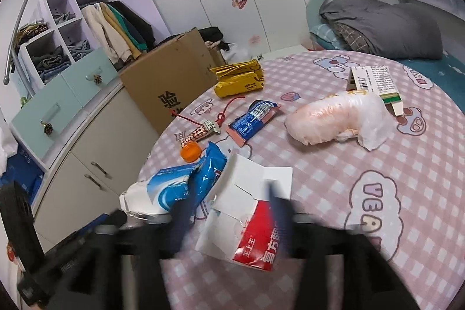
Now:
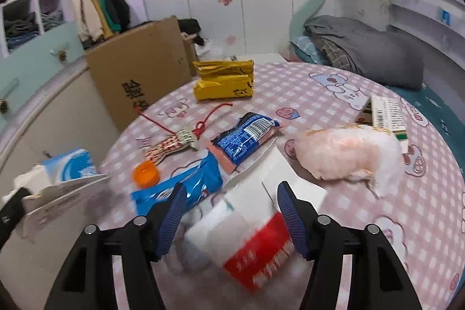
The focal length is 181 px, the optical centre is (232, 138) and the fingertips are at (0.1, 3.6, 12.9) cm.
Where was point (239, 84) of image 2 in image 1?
[248, 79]
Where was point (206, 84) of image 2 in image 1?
[223, 84]
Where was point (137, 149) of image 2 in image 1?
[175, 141]
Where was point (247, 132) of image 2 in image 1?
[252, 114]
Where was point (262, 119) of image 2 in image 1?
[264, 103]
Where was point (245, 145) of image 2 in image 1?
[251, 124]
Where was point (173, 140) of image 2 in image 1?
[201, 129]
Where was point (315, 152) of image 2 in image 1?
[298, 124]
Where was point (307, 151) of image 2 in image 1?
[292, 125]
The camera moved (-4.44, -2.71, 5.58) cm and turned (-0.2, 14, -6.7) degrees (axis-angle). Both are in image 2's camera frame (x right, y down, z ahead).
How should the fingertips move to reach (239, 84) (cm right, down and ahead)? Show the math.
Match in image 1: (248, 79)
Lens distortion: small
With the camera's turn undone = (248, 79) rotated by (0.2, -14, 6.7) degrees = (211, 78)
Disparity in x = 211 - 239 = -28 px
Pixels from centre = 211 - 232 = -21 px
Depth = (focal length · move right - pixels from centre · move ahead) / disparity = (181 · (-4.44) - (-21) · 5.58) / (-28) = (-803.64 - (-117.18)) / (-28) = -686.46 / (-28) = 24.5 cm
Right of the camera ≈ 1.0 cm
Down from the camera ≈ -7.6 cm
From the fingertips = (right, down, depth) - fingertips = (1.0, -7.6, 24.5) - (0.1, 3.6, 12.9) = (0.9, -11.2, 11.6) cm
Between the fingers? no
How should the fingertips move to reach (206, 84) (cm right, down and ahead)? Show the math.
Match in image 1: (223, 84)
Lens distortion: small
With the camera's turn undone = (223, 84) rotated by (0.2, -14, 6.7) degrees = (184, 78)
Disparity in x = 184 - 206 = -22 px
Pixels from centre = 184 - 232 = -48 px
Depth = (focal length · move right - pixels from centre · move ahead) / disparity = (181 · (-4.44) - (-48) · 5.58) / (-22) = (-803.64 - (-267.84)) / (-22) = -535.8 / (-22) = 24.4 cm
Right of the camera ≈ -3.6 cm
Down from the camera ≈ -7.6 cm
From the fingertips = (right, down, depth) - fingertips = (-3.6, -7.6, 24.4) - (0.1, 3.6, 12.9) = (-3.7, -11.2, 11.5) cm
Between the fingers? no
